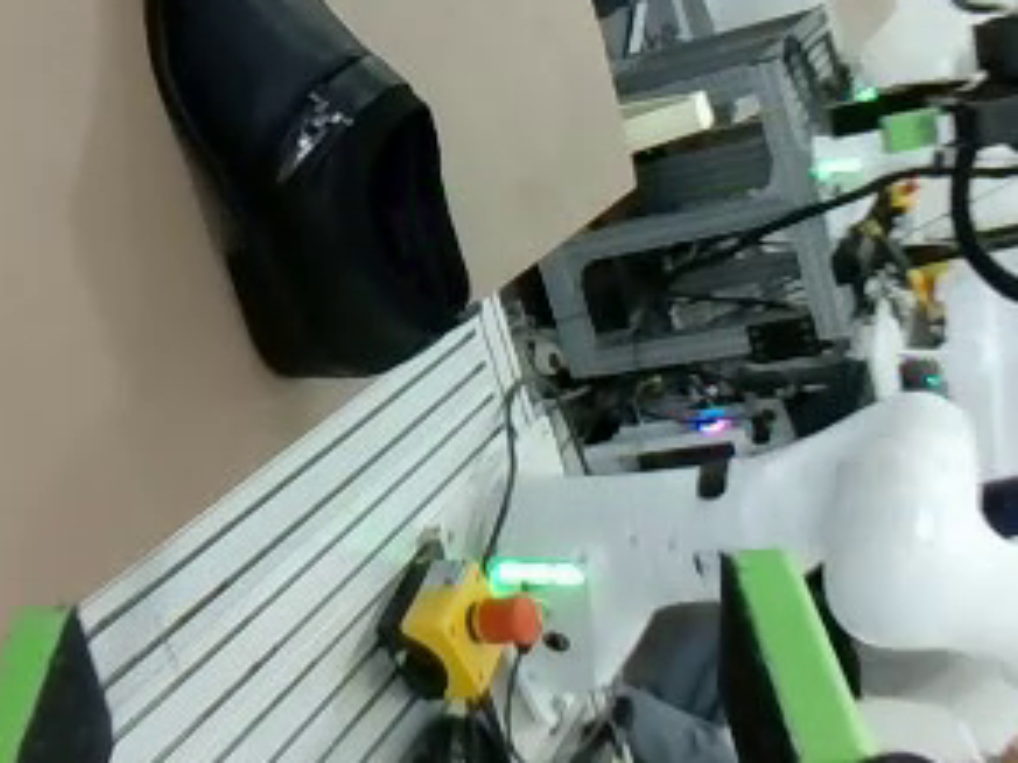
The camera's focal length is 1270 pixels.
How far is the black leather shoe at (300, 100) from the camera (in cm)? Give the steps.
True span ≈ 10.2 cm
Edges: (188, 143), (391, 66)
Span in the image = √((391 − 188)² + (143 − 66)²) = 217 px
Distance from the camera = focal length × true span ÷ span in the image = 1270 × 10.2 ÷ 217 = 59.7 cm
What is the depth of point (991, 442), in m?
2.43
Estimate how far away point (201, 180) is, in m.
0.60
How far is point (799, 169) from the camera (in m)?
2.44
